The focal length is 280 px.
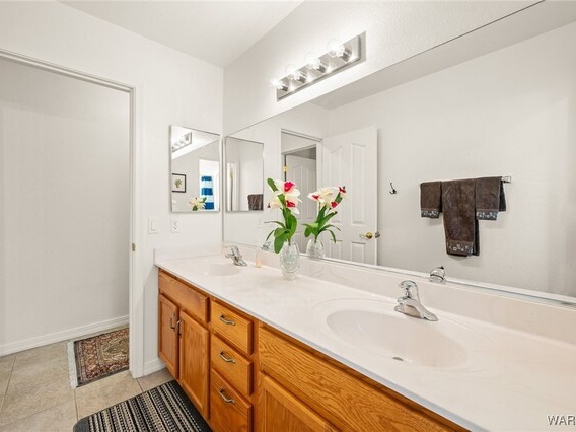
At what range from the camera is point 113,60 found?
5.98 feet

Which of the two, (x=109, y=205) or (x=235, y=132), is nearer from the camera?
(x=235, y=132)

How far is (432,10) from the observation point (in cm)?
115

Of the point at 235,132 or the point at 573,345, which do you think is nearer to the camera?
the point at 573,345

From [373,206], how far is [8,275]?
2940mm

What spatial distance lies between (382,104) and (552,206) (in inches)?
29.7

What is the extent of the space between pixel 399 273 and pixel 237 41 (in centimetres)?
195

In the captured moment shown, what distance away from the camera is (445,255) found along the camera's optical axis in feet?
3.66

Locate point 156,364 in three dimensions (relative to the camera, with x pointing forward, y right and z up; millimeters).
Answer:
(2025, -985, -1111)

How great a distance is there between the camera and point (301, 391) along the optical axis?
2.85 feet

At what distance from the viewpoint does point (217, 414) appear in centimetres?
131

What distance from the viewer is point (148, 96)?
197 cm

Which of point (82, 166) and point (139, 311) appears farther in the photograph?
point (82, 166)

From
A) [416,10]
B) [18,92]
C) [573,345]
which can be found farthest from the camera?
[18,92]

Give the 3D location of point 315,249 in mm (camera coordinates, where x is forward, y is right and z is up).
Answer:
(1605, 159, -198)

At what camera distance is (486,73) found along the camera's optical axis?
1.01 meters

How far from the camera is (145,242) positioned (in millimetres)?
1973

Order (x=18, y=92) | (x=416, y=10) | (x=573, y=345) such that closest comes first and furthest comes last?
(x=573, y=345)
(x=416, y=10)
(x=18, y=92)

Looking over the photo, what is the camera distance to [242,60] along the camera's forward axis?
7.20ft

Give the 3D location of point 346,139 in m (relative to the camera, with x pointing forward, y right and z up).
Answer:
(1.46, 0.30, 0.40)

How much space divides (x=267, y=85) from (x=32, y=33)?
1.39 metres

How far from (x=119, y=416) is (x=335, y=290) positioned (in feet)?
4.79

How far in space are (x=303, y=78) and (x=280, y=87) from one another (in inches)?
8.1
